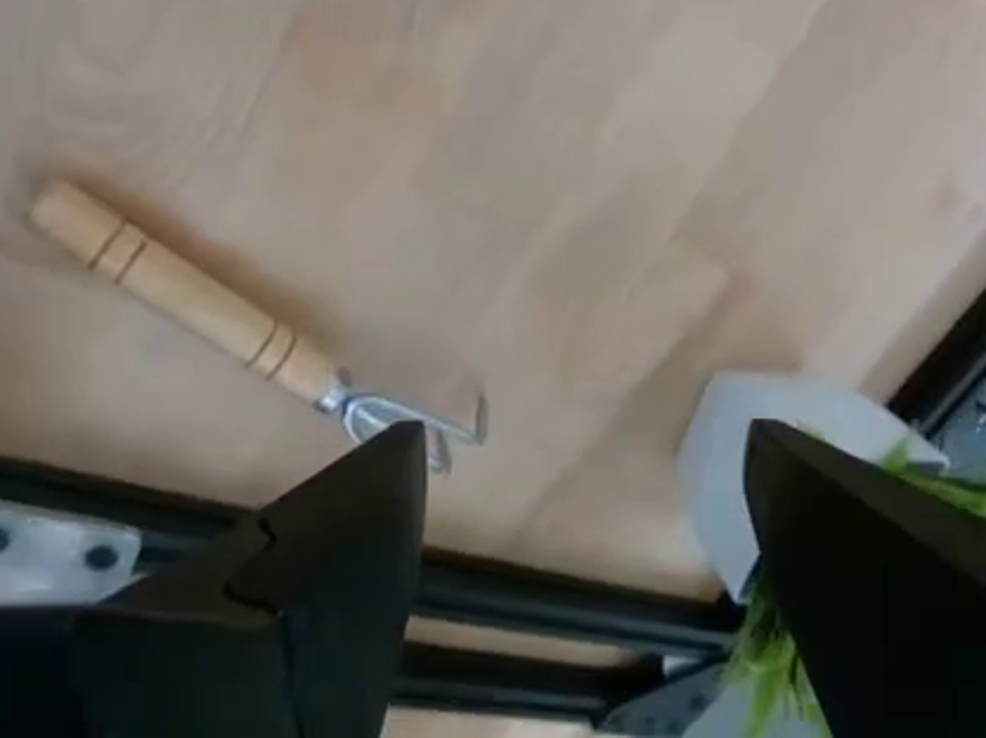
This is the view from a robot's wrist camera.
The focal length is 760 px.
I need to know whether the wooden-handled mini rake at (232, 327) is less than 0.11 m from the hand's fingertips.

no

